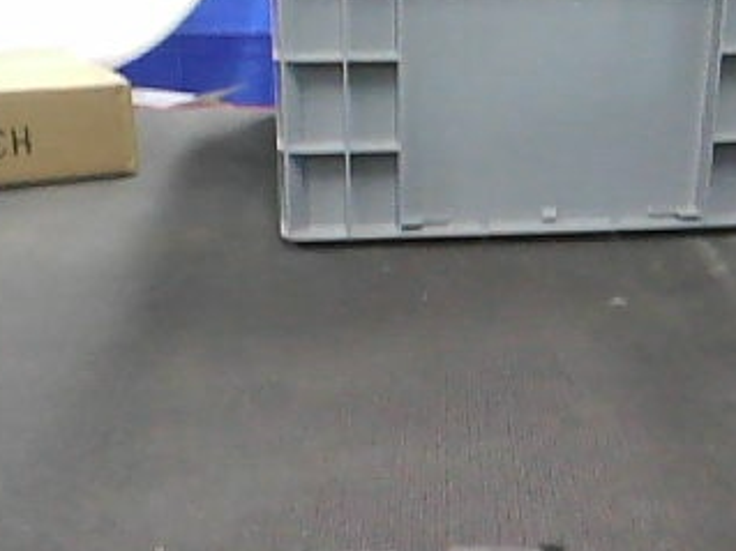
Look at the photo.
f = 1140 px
Looking at point 416,70 and point 125,176, the one further back is point 125,176.
Point 388,529 sits 45.4 centimeters from the camera.
From the lens, point 730,284 is about 72.3 centimeters away.
The range from the camera to point 44,522 is 46.4 centimeters.
